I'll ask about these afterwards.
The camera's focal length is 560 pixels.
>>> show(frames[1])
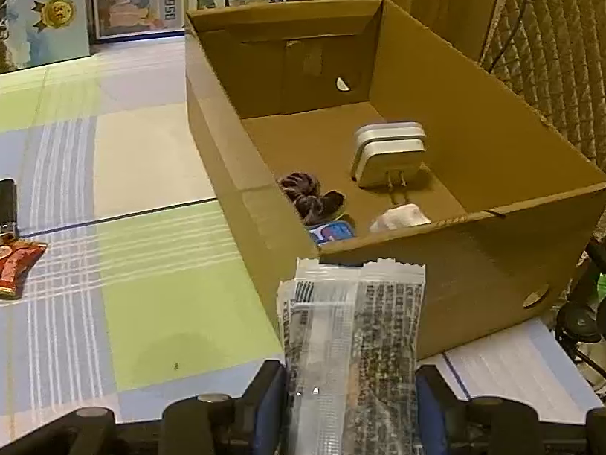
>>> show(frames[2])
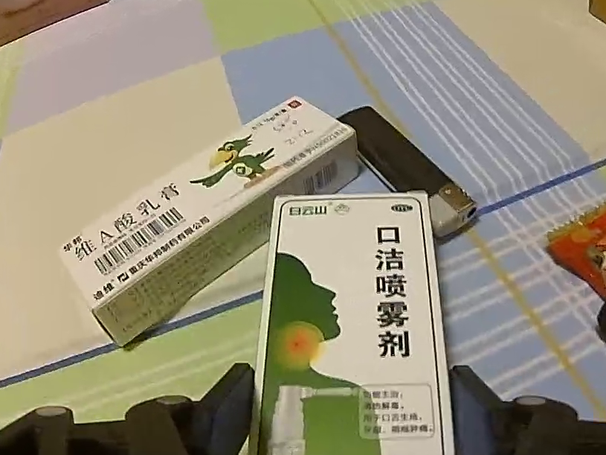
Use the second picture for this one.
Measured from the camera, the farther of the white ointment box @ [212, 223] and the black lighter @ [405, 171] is the black lighter.
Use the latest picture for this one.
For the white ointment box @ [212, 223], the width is 0.045m.
